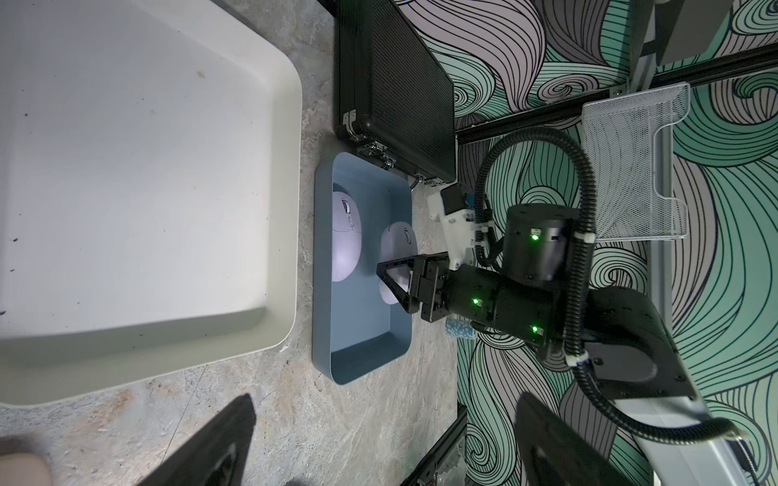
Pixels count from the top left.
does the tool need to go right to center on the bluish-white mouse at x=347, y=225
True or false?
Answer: false
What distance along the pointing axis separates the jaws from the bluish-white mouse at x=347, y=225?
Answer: 10.0 in
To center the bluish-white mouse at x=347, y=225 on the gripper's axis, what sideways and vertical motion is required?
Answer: 1.8 in left; 1.7 in down
